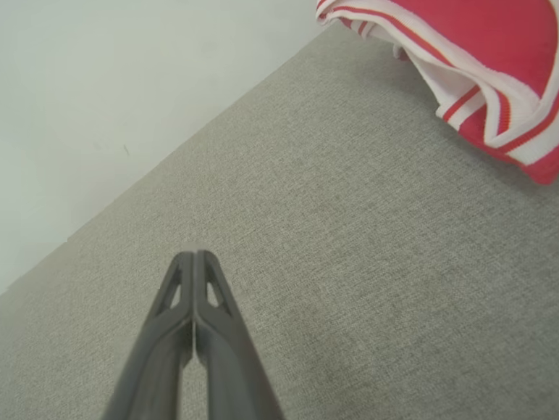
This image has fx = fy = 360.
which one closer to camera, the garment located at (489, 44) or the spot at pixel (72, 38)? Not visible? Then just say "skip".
It looks like the garment located at (489, 44) is nearer.

